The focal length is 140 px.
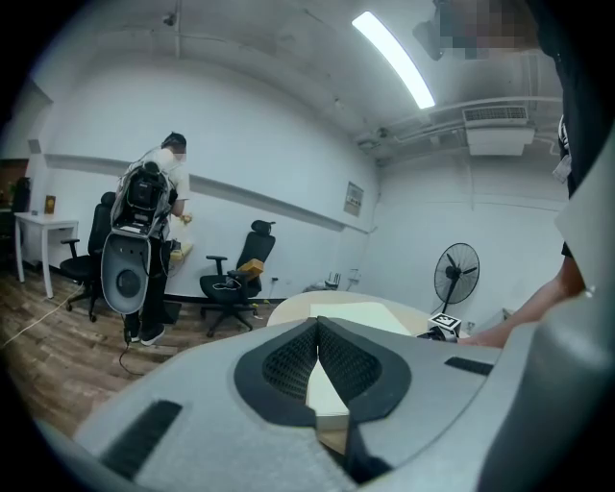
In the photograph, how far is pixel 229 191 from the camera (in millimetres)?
1487

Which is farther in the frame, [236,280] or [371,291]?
[371,291]

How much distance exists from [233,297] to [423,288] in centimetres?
246.2

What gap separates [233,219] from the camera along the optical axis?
1.574 meters

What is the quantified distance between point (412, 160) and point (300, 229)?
2.447 meters

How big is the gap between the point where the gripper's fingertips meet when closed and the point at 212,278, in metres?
1.645

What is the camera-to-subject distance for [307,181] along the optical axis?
6.229 feet

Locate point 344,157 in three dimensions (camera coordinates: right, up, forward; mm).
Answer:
(584, 1498, 2173)

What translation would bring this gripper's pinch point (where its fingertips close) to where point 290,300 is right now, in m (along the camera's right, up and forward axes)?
(-0.099, -0.206, 0.558)

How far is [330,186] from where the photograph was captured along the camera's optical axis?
2114 millimetres

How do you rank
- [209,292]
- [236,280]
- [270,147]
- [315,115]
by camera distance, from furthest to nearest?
1. [315,115]
2. [270,147]
3. [236,280]
4. [209,292]

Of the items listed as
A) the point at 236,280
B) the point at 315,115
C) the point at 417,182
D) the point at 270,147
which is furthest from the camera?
the point at 417,182

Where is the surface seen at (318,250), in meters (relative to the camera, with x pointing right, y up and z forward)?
(0.142, -0.064, 2.283)

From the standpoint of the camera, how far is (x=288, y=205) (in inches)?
74.76

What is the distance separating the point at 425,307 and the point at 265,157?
9.801 feet

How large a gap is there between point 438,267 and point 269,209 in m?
2.204

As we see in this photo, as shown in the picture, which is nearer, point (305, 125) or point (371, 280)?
point (305, 125)

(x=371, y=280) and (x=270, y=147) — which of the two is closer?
(x=270, y=147)

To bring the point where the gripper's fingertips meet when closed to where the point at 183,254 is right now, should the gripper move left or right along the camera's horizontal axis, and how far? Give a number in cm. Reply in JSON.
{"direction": "left", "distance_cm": 107.3}

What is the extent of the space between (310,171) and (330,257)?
1384 millimetres

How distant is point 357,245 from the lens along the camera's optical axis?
104.41 inches

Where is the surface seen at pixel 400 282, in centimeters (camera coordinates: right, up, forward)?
(147.6, -58.4, 210.7)

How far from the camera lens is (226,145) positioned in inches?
51.06

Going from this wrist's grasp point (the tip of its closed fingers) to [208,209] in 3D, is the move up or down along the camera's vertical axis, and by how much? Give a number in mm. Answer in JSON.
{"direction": "up", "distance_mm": 460}

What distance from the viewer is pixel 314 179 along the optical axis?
1.954 meters

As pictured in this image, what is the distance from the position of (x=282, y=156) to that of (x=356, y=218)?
1.598 meters

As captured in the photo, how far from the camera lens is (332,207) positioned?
7.234ft
